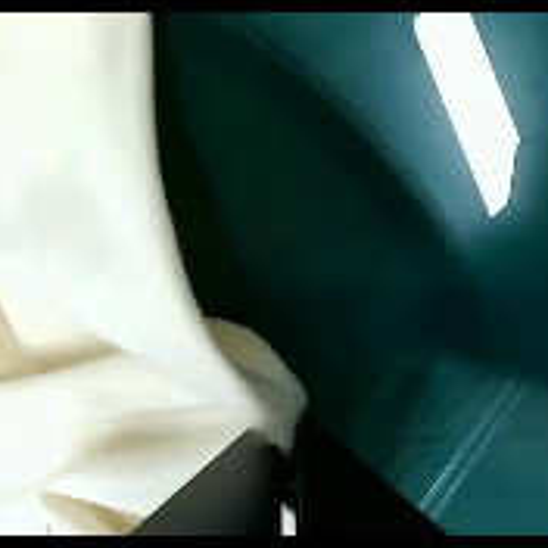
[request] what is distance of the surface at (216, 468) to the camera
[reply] I'd estimate 12.9 centimetres.
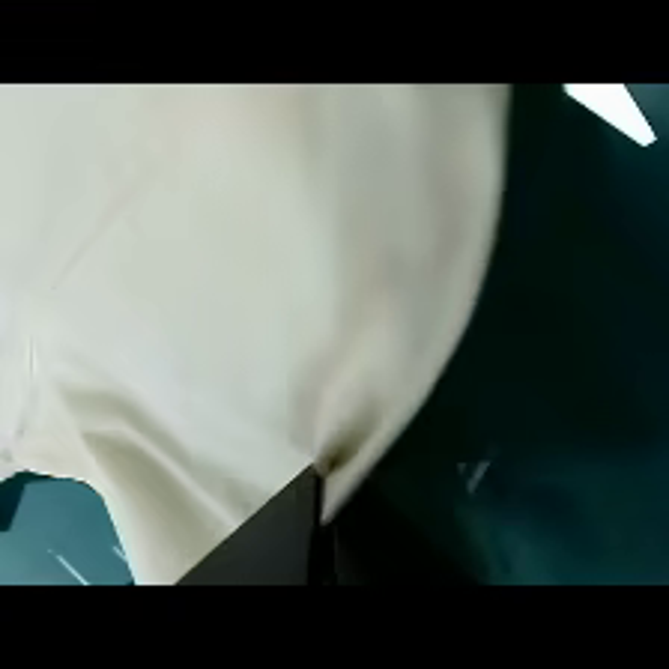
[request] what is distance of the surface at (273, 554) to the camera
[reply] I'd estimate 11.6 centimetres.
